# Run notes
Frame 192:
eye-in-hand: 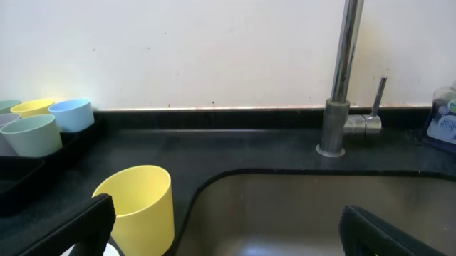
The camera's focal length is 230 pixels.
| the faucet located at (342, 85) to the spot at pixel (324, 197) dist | 17.2 cm. |
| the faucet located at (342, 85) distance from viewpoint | 35.8 cm. |
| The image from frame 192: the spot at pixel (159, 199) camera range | 22.1 cm. |
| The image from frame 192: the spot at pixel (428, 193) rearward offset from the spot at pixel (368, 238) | 24.1 cm. |
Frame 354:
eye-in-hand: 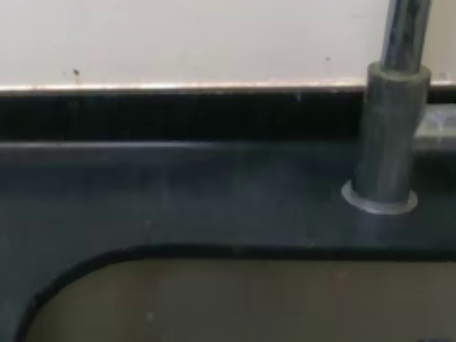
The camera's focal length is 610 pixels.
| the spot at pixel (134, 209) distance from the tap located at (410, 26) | 20.8 cm. |
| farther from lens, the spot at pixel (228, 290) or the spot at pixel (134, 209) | The spot at pixel (134, 209). |
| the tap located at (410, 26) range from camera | 38.2 cm. |
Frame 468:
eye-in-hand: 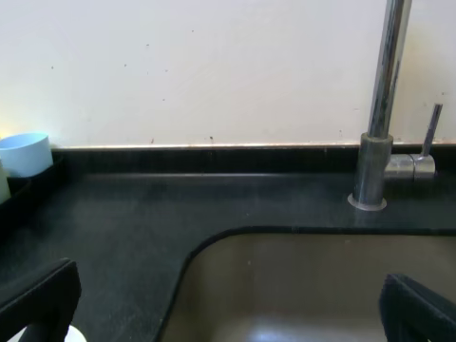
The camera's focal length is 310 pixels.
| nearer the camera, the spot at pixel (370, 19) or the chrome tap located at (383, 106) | The chrome tap located at (383, 106). |
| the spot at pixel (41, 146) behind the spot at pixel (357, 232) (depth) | 11.2 cm. |
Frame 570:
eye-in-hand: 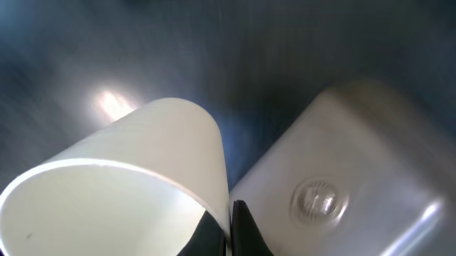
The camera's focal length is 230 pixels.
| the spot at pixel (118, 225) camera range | 10.2 cm. |
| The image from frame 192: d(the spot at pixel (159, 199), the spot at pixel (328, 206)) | 22.0 cm. |
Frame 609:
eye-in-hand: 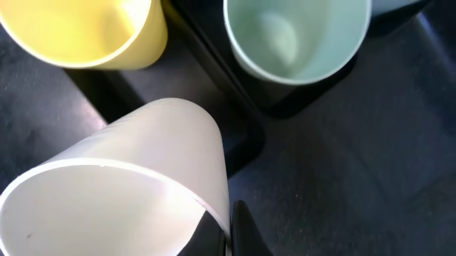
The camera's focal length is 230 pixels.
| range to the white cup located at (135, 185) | 11.1 cm. |
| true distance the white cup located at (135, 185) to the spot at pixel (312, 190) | 16.6 cm. |
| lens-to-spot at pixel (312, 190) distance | 21.8 cm. |
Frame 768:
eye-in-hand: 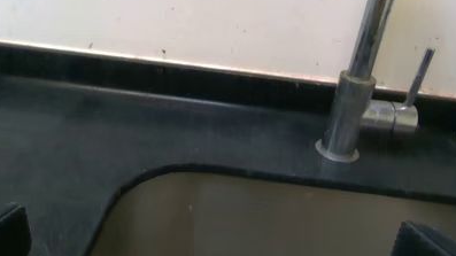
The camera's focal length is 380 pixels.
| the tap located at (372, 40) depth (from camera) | 37.0 cm. |
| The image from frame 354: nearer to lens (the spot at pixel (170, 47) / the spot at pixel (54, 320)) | The spot at pixel (54, 320). |
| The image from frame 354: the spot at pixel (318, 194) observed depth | 43.8 cm. |
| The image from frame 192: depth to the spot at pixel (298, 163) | 38.4 cm. |
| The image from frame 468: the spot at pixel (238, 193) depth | 45.3 cm. |
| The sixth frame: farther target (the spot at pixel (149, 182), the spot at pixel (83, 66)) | The spot at pixel (83, 66). |
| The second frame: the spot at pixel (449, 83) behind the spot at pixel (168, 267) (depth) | 14.5 cm. |
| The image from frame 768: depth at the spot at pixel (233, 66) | 50.0 cm. |
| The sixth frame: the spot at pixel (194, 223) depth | 32.7 cm. |
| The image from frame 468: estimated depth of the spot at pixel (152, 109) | 49.9 cm. |
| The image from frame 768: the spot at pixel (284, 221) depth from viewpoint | 34.3 cm. |
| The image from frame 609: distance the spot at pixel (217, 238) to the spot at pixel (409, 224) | 25.0 cm. |
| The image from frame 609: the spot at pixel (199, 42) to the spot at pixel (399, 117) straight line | 19.0 cm. |
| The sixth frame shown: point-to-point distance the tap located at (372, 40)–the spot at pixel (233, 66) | 18.7 cm. |
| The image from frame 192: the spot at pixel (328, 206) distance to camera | 30.9 cm. |
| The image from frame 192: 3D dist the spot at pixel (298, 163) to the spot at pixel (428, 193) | 17.7 cm. |
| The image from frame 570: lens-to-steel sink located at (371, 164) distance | 30.5 cm. |
